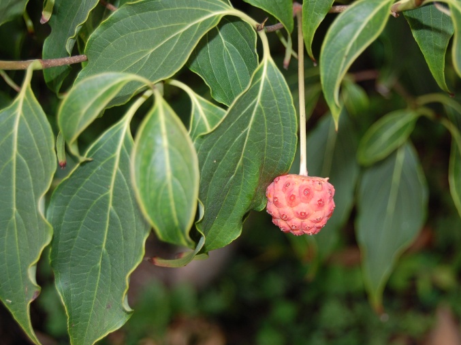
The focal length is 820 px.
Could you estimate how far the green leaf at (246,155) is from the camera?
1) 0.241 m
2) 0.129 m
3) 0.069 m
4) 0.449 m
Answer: 1
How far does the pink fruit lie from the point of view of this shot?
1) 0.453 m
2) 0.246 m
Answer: 2
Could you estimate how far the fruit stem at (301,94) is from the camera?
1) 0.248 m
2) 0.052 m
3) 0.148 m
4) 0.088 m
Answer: 1
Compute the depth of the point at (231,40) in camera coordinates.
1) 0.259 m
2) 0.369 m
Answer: 1
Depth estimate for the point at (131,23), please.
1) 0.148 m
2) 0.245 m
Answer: 2
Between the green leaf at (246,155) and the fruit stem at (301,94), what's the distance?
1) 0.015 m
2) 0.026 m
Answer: 2
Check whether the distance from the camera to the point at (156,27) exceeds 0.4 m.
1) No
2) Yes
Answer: 1
